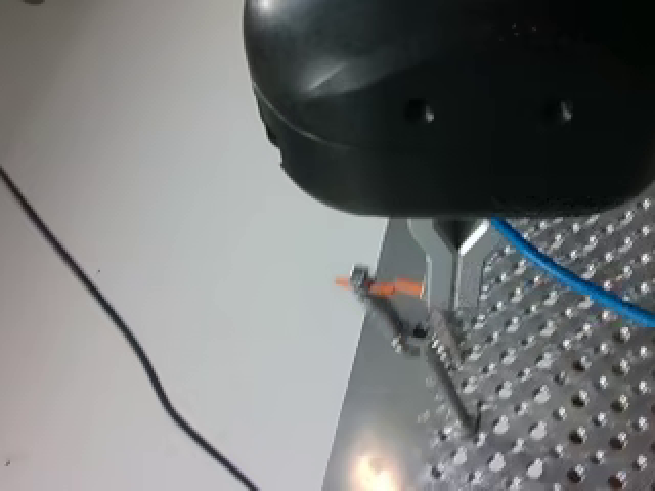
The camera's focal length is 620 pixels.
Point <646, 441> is 0 centimetres above the table.
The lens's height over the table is 34 centimetres.
